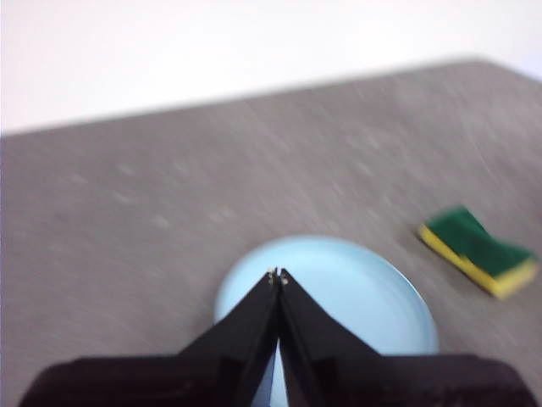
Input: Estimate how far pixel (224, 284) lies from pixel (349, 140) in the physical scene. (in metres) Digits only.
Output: 0.381
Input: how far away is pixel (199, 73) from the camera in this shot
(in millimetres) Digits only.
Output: 750
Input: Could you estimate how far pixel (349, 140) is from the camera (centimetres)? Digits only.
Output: 68.5
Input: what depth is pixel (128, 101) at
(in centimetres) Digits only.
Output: 72.3
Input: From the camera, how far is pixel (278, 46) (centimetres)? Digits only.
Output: 78.8
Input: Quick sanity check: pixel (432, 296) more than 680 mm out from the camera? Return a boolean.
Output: False
